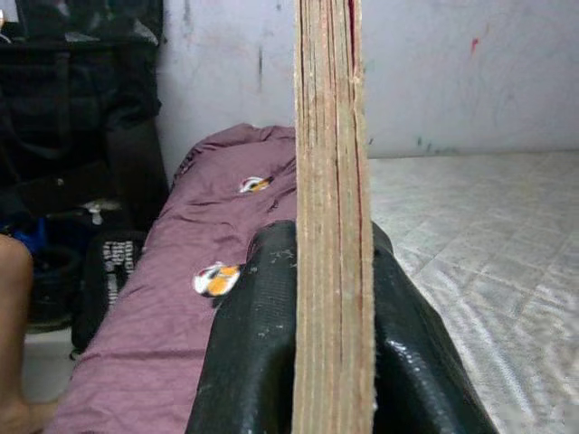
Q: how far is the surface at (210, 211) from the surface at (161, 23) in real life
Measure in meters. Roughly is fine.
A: 0.65 meters
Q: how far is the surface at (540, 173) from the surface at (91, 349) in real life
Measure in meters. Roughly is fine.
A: 1.33 meters
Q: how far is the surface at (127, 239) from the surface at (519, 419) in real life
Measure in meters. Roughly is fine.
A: 1.01 meters
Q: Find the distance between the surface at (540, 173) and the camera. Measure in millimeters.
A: 1191 millimeters
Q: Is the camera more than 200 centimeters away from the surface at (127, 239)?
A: no
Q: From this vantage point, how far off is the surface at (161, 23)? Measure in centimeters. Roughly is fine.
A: 116 centimeters
